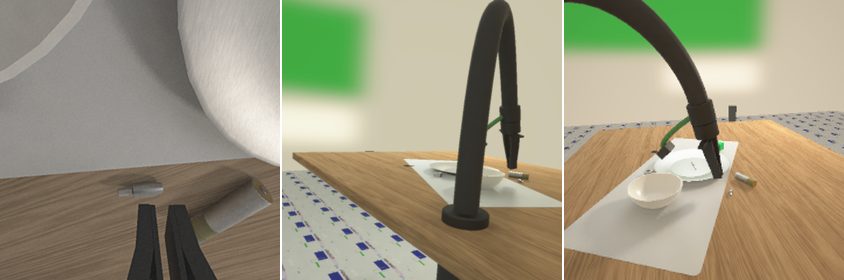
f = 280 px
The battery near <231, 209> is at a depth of 21 cm.
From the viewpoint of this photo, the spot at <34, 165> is 17 cm away.
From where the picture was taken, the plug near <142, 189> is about 19 cm away.
